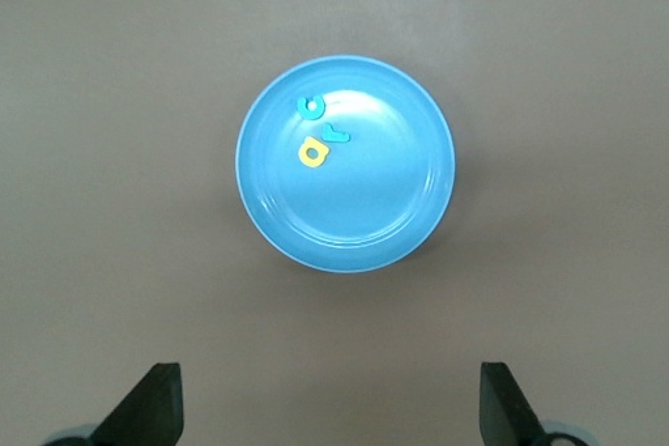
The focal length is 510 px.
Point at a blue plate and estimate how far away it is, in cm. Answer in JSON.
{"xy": [344, 151], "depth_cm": 47.2}
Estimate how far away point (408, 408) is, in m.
0.52
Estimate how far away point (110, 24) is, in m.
0.46
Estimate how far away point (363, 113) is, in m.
0.47
